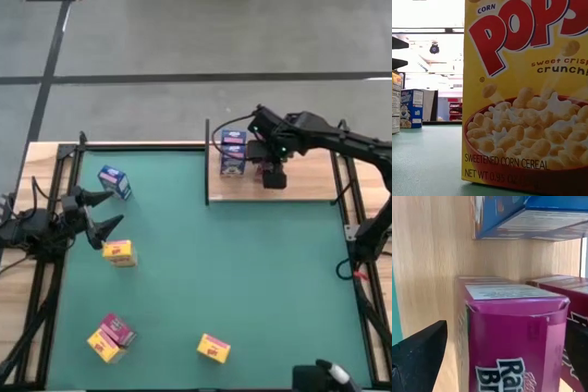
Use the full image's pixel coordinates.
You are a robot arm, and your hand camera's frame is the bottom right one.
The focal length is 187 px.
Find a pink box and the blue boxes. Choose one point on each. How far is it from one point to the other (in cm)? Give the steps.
Pink box: at (513, 339), depth ~ 7.4 cm
Blue boxes: at (561, 216), depth ~ 8.2 cm
Difference across the image ~ 5.7 cm
Depth difference = 8.2 - 7.4 = 0.8 cm
Total distance = sqrt(difference across the image**2 + depth difference**2) = sqrt(5.7**2 + 0.8**2) = 5.8 cm
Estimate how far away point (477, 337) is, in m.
0.073
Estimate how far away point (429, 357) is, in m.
0.082
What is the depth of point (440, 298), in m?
0.184
